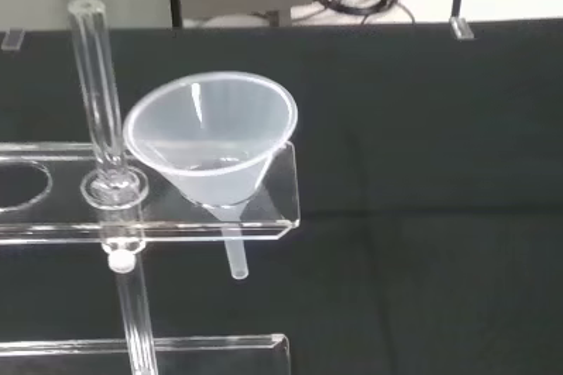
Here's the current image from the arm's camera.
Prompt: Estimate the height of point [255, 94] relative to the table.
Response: 22.0 centimeters.

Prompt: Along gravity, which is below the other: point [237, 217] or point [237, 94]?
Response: Point [237, 217].

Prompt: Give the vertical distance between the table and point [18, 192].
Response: 17.7 centimeters.

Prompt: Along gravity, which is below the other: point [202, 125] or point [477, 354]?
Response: Point [477, 354].

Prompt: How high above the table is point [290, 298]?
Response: 0.0 centimeters.

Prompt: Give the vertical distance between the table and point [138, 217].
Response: 18.2 centimeters.

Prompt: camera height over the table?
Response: 47.3 centimeters.

